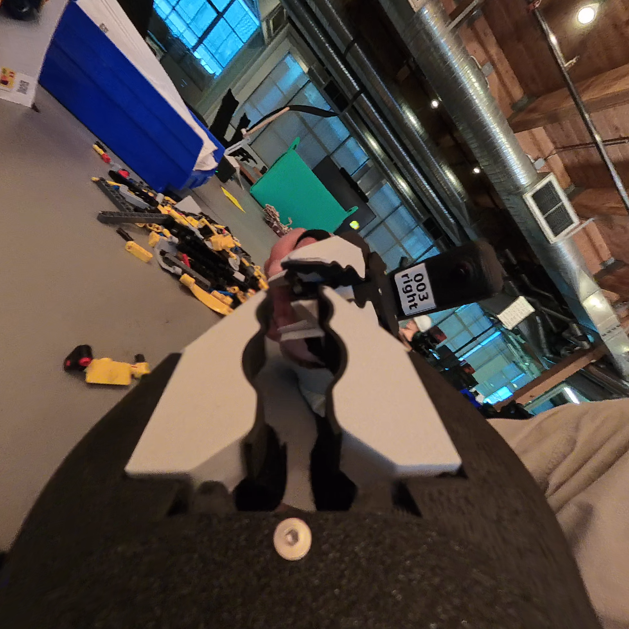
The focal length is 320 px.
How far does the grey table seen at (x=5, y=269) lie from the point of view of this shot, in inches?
6.7 inches

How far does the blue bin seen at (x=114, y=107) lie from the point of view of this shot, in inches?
15.7 inches

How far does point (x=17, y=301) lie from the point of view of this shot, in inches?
6.4 inches

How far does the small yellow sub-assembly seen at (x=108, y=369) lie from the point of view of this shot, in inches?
6.8 inches

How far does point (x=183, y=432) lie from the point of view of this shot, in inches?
2.7 inches

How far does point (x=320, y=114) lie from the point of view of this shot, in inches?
59.9 inches

